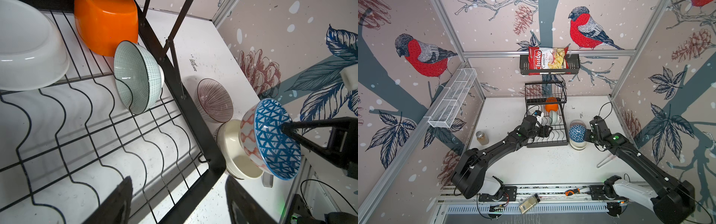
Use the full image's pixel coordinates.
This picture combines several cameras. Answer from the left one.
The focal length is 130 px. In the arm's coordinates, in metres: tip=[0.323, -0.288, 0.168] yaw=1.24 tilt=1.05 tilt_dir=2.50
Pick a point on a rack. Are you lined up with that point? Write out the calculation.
Rack: pixel (196, 124)
Where the gripper would land if it went straight down: (135, 184)
Offset right in the image ≈ 0.100 m
Offset up in the image ≈ 0.100 m
Image right, in the arm's axes = (cos(yaw), sin(yaw)) = (cos(1.24), sin(1.24)) = (0.325, 0.946)
Image up, in the arm's axes = (-sin(yaw), cos(yaw)) = (-0.946, 0.325)
Move = offset right × image right + offset up × image up = 0.100 × (0.325, 0.946) + 0.100 × (-0.946, 0.325) = (-0.062, 0.127) m
Target = tip + move = (0.323, -0.288) + (-0.062, 0.127) = (0.261, -0.161) m
Distance to move = √((-0.062)² + 0.127²) = 0.141 m
Lined up (within 0.02 m)? 0.141 ≥ 0.02, so no
